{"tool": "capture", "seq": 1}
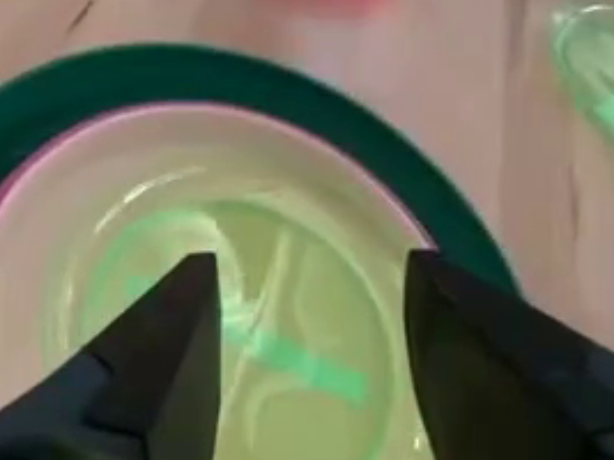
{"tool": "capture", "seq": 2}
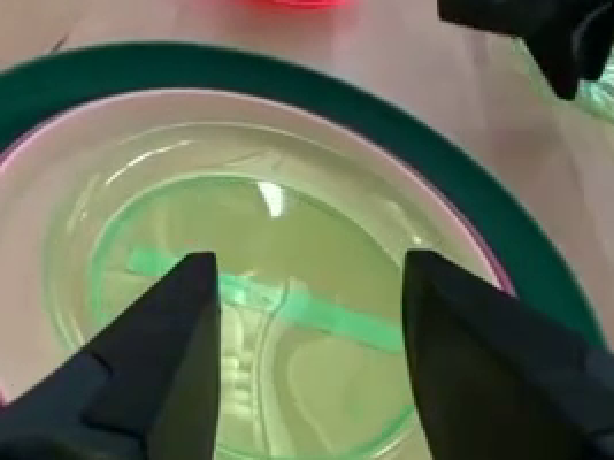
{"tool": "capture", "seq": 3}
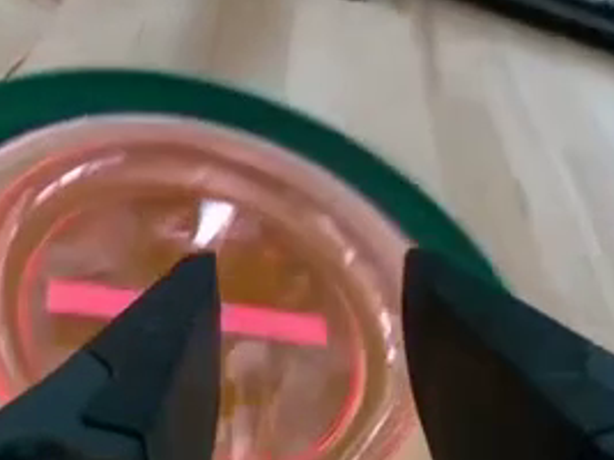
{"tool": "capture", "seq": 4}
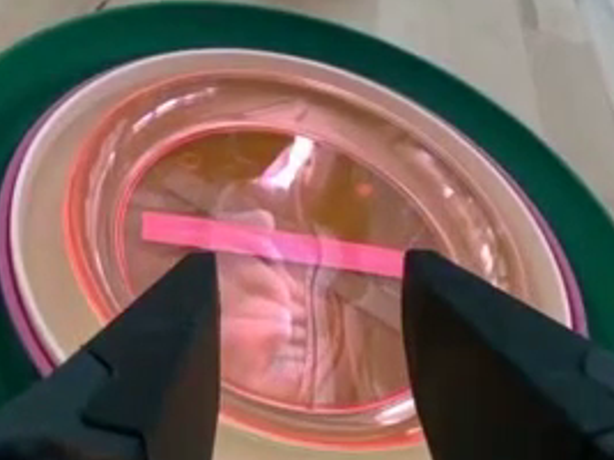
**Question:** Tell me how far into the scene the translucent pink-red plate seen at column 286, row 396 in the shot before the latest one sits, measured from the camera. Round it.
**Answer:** Around 0.25 metres

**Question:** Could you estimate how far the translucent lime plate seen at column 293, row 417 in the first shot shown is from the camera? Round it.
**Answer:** Around 0.27 metres

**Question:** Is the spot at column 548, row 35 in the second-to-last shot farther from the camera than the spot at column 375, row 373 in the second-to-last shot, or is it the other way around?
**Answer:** The spot at column 548, row 35 in the second-to-last shot

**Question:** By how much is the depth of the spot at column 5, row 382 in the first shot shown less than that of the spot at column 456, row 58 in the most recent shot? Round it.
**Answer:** 0.20 metres

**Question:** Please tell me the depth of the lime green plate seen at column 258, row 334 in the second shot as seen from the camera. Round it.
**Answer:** Around 0.26 metres

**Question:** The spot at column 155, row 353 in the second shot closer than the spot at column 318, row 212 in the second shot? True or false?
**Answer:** True

